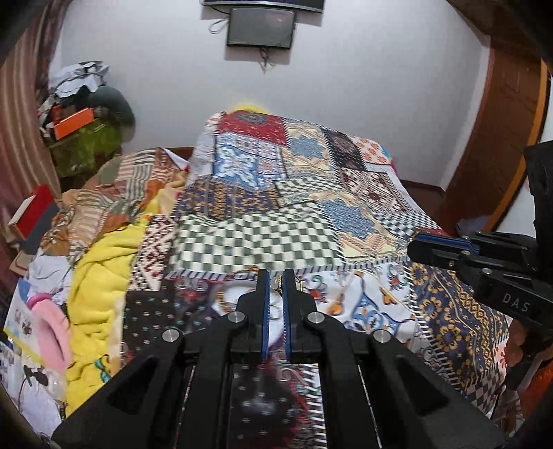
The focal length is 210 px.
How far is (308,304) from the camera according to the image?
3.54 inches

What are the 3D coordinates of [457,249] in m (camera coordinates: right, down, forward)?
(0.123, 0.018, 0.105)

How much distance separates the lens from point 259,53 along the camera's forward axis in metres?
1.030

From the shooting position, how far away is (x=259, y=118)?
703mm

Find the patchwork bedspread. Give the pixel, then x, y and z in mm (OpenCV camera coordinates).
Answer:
(262, 241), at (-22, 30, 326)

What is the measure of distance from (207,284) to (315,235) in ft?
0.588

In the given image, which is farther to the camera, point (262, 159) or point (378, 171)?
point (378, 171)

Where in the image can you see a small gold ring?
(279, 285)

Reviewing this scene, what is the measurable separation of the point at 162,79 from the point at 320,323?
1.609m

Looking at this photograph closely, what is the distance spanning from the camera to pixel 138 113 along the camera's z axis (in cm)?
116.6

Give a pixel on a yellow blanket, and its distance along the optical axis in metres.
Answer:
(100, 276), 0.273 metres

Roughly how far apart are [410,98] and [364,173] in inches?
49.37

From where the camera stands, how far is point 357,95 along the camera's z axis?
49.70 inches

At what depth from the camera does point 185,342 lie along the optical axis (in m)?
0.065

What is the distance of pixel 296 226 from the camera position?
34.7cm

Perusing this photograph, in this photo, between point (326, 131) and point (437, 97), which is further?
point (437, 97)

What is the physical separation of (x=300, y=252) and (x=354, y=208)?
0.217 m

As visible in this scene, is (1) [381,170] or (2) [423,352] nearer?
(2) [423,352]

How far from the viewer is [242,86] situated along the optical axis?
118.5 cm

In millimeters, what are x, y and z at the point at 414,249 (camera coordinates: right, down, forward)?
(105, 21, 138)
